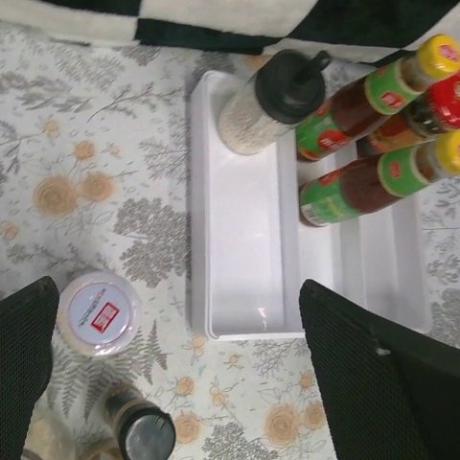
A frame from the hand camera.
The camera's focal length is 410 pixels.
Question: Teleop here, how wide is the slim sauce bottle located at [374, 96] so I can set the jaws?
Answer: 42 millimeters

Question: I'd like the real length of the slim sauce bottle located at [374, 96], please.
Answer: 175 millimeters

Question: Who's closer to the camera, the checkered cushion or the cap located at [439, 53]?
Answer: the cap

